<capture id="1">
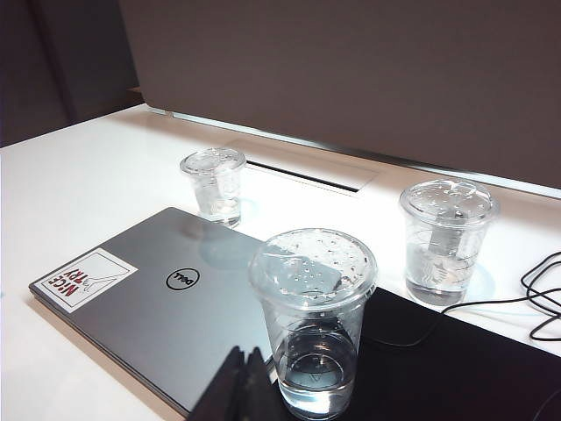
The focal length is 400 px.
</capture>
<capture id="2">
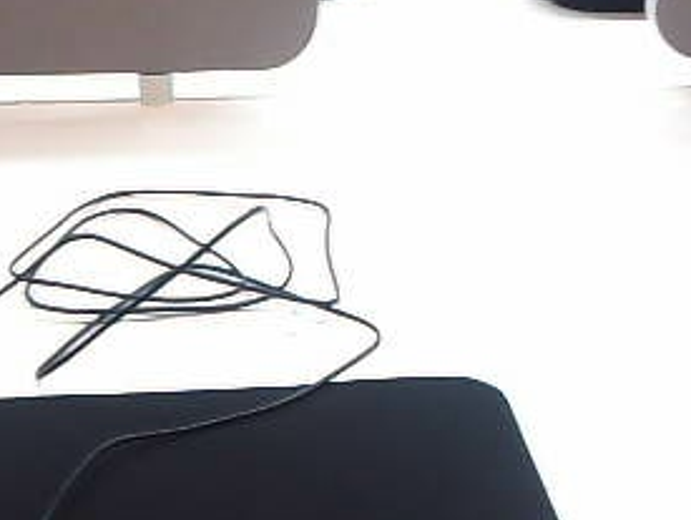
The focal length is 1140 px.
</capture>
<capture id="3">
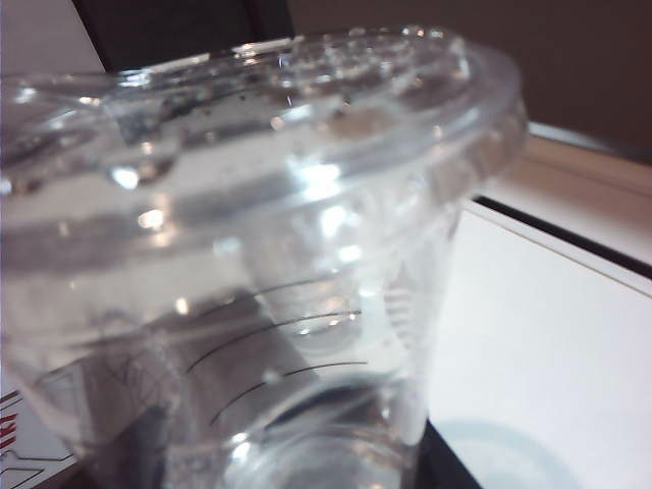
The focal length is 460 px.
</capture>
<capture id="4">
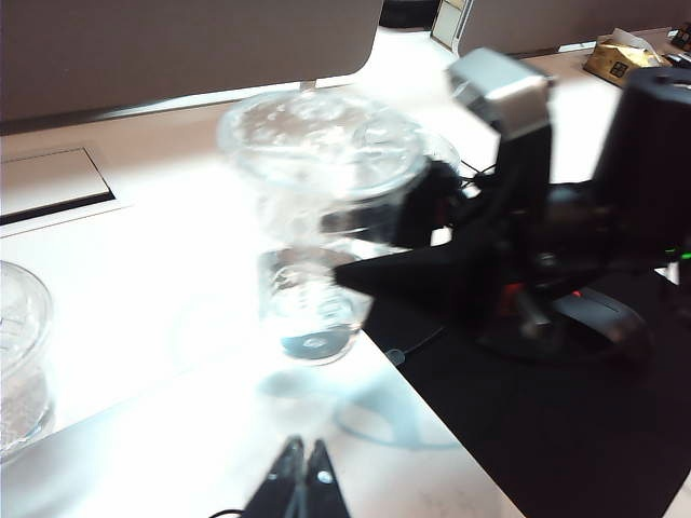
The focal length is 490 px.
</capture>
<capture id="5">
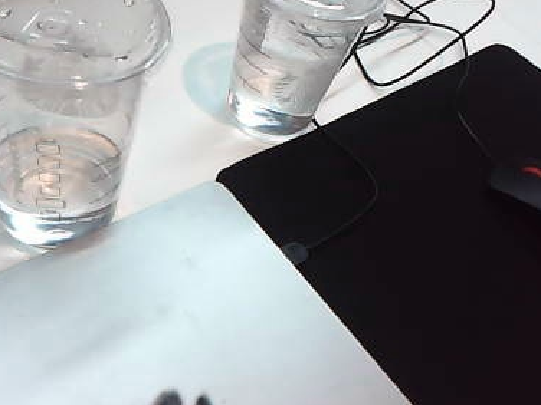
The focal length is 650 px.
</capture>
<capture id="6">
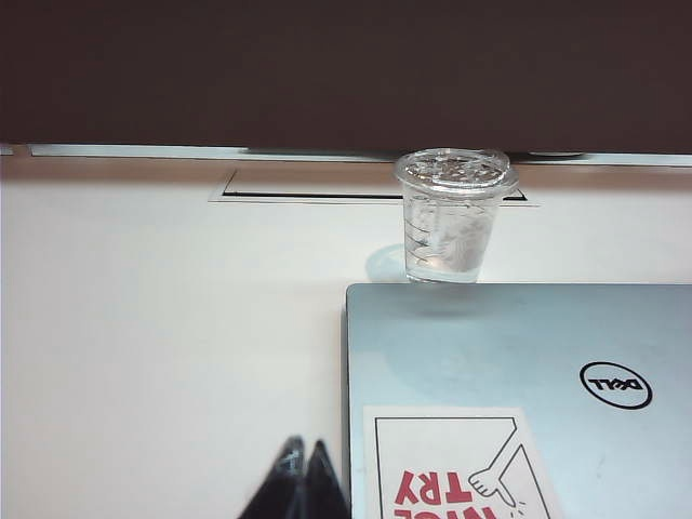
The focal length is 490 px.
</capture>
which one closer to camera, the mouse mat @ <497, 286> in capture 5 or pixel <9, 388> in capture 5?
pixel <9, 388> in capture 5
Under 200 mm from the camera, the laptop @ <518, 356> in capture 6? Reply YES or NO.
NO
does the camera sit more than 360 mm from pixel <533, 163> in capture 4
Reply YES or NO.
NO
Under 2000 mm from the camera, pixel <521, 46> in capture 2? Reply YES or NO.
YES
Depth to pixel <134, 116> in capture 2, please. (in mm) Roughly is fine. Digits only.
701
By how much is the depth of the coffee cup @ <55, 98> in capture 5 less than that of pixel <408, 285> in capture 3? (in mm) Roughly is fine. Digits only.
82
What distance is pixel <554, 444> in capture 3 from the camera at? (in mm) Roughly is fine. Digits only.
237
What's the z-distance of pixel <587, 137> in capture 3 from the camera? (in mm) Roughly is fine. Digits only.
467
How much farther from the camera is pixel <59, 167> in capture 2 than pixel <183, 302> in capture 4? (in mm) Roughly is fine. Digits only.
211
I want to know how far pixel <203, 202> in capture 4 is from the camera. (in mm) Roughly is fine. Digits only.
506
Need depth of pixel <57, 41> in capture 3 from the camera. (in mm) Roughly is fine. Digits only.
2308
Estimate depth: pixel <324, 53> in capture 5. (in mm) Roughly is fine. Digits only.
424
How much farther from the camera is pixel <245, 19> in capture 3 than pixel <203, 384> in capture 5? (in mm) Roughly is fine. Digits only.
2863
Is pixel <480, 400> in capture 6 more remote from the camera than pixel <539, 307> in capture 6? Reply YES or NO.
NO
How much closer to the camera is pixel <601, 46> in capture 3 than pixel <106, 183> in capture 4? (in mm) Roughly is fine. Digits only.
91
